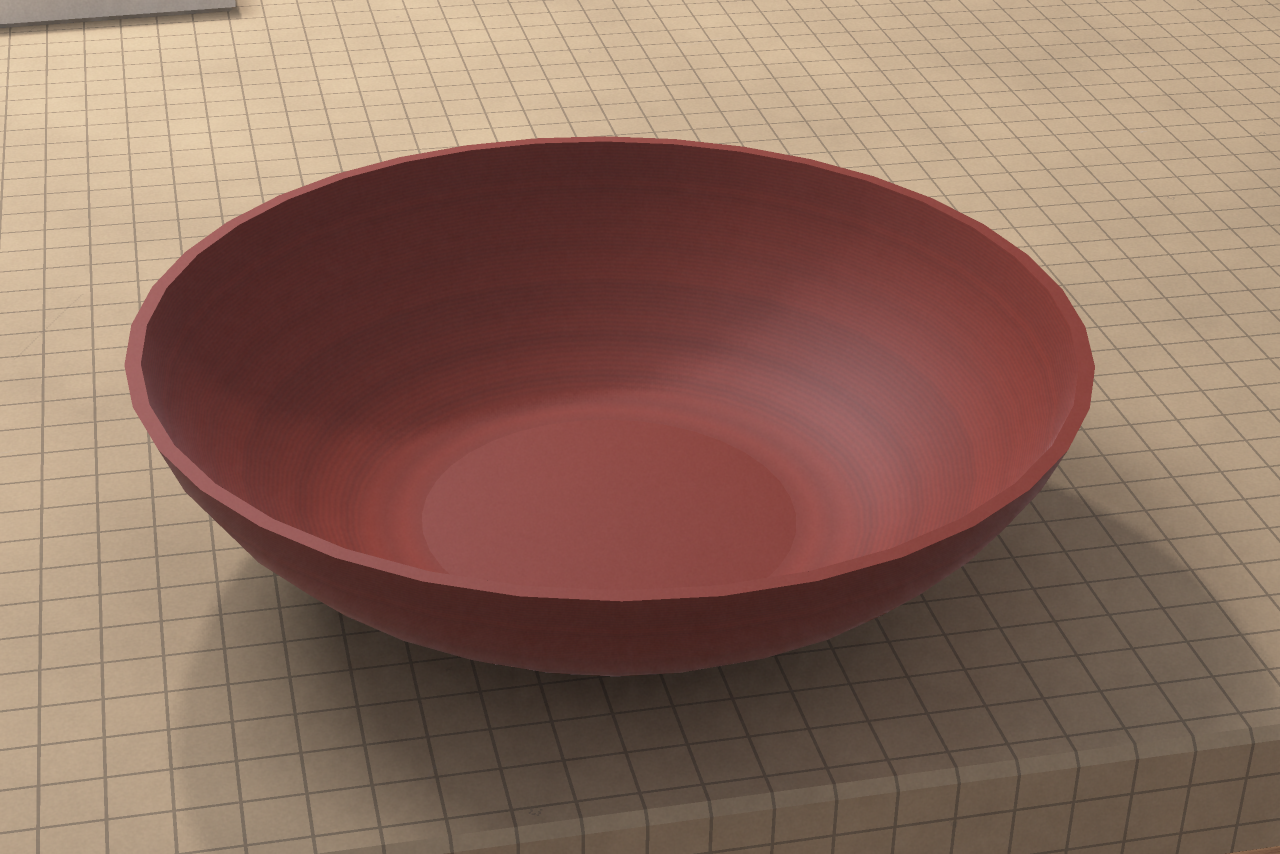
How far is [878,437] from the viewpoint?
1.535 feet

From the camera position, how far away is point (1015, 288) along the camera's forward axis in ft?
1.501

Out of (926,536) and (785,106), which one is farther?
(785,106)

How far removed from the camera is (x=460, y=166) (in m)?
0.502

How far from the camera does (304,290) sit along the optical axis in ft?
1.569

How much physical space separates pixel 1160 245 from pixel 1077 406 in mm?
182

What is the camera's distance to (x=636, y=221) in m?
0.509

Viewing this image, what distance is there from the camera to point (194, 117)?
63.7 cm

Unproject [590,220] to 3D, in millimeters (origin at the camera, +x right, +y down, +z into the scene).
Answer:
(-11, -47, 509)

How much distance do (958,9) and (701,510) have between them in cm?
32.4

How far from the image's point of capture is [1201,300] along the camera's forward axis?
549mm

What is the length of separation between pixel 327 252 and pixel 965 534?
0.575 ft

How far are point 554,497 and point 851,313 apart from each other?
0.082m

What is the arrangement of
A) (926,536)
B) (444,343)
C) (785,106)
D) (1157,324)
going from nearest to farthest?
1. (926,536)
2. (444,343)
3. (1157,324)
4. (785,106)

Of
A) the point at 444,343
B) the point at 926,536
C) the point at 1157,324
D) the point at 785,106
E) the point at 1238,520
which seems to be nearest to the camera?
the point at 926,536

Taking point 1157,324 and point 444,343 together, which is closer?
point 444,343

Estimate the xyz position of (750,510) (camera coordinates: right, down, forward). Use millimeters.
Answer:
(23, 17, 455)

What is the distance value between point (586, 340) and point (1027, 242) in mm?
138

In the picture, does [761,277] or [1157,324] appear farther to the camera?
[1157,324]

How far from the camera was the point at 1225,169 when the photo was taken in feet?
2.027

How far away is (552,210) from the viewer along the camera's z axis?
50.8cm

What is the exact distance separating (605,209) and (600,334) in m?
0.030

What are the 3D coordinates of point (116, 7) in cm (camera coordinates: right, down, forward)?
(-16.5, -13.2, 70.0)
